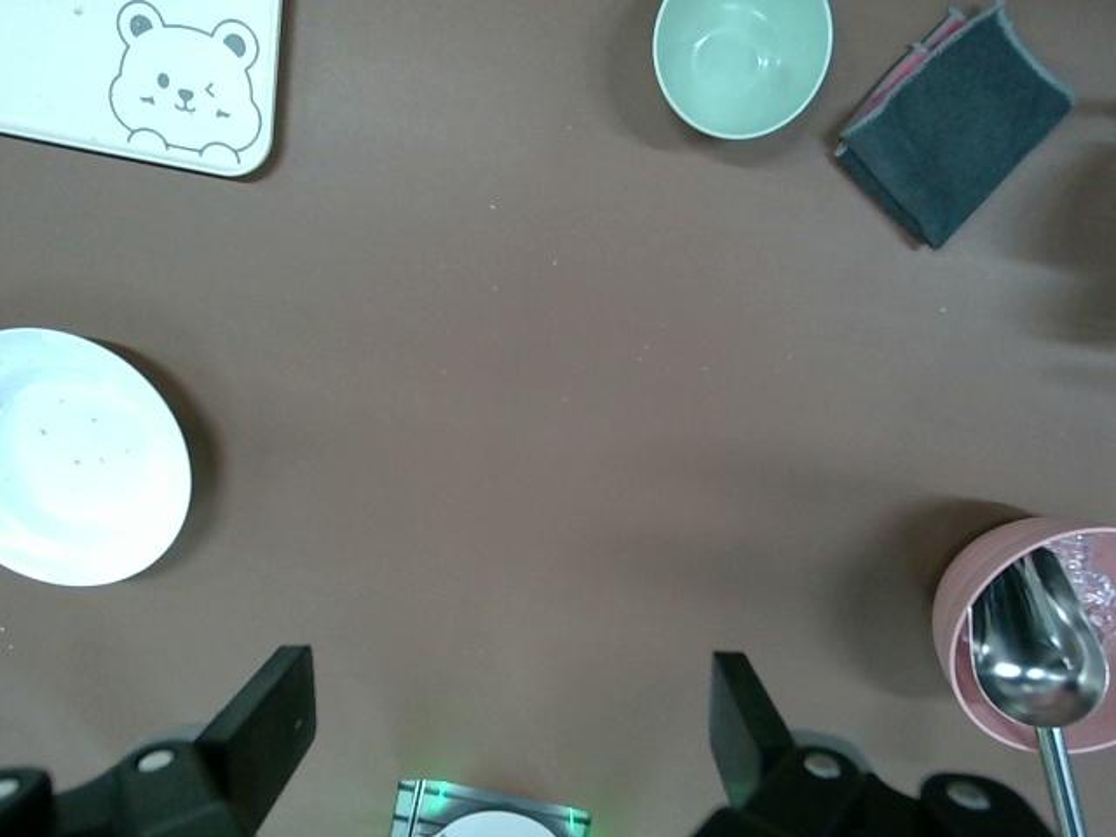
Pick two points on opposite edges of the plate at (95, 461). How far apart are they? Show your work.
Physical span ≈ 21.0 cm
Opposite edges: (95, 344), (95, 585)
Apparent span = 585 − 344 = 241 px
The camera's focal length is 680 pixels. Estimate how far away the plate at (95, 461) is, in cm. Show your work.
Depth = focal length × physical span / apparent span = 680 × 21.0 / 241 = 59.3 cm
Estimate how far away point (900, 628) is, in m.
0.620
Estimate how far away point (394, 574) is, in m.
0.616
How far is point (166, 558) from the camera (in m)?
0.616
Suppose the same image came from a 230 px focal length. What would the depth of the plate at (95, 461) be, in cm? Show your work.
Depth = focal length × physical span / apparent span = 230 × 21.0 / 241 = 20.0 cm
